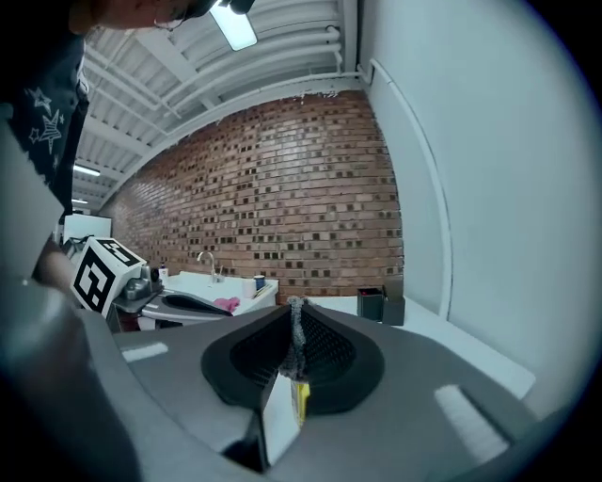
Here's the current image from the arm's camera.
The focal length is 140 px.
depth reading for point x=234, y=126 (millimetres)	1053
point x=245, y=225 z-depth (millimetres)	976
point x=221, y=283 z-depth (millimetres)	937
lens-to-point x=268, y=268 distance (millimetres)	929
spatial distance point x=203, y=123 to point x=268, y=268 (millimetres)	1728
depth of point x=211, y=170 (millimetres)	1069
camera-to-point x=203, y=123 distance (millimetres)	1144
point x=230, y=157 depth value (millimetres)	1034
